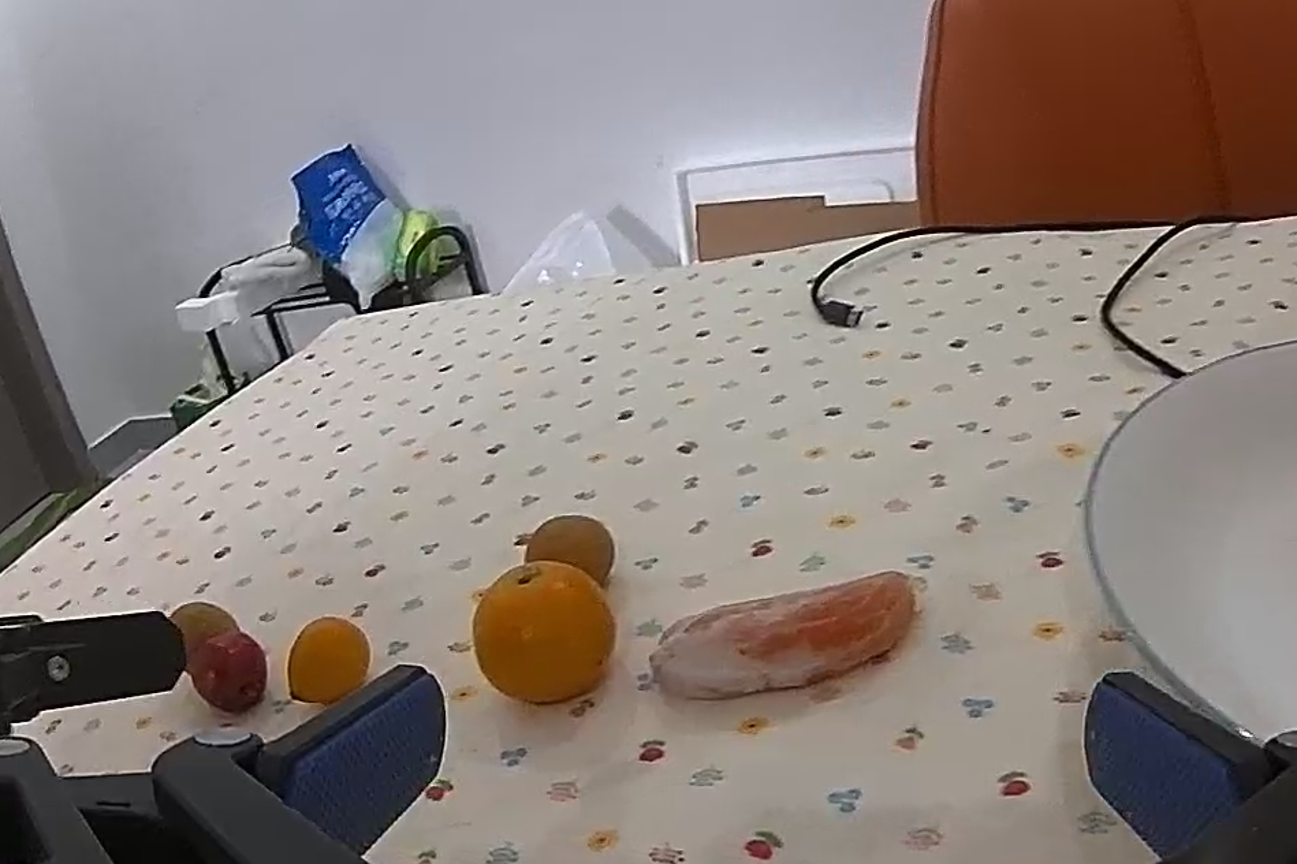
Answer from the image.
Prompt: Planning a pinch grasp on the small round orange fruit at (544, 630): how wide is it? Roughly is fine.
Response: 4 cm

Prompt: Tell me the distance between the white plate at (1212, 551) and the small round orange fruit at (544, 630). Roughly is fine.
Response: 18 cm

Prompt: What is the distance between the camera and the small round orange fruit at (544, 630)? Roughly is fine.
Response: 26 cm

Prompt: Depth of the white plate at (1212, 551) from the viewer? Roughly is fine.
Response: 25 cm

